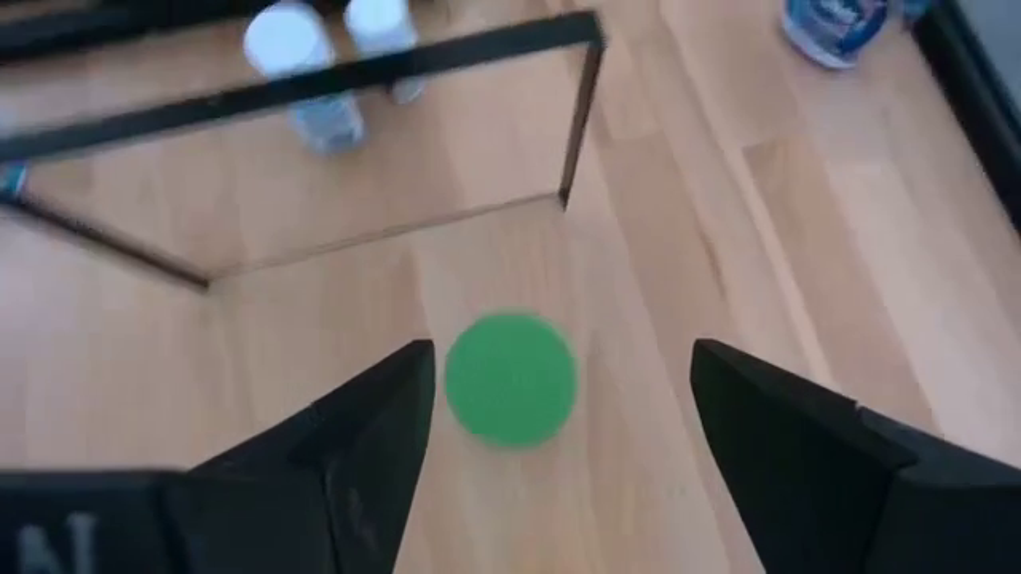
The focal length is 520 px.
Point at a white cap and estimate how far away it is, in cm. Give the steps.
Position in the image: (289, 47)
Edges: (245, 47), (324, 29)
Size in pixels = √((324 - 245)² + (47 - 29)²) = 81 px
True size ≈ 4.3 cm
Depth = focal length × true size / size in pixels = 520 × 4.3 / 81 = 27.6 cm
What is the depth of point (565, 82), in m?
0.360
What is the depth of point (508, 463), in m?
0.257
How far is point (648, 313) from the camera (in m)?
0.318
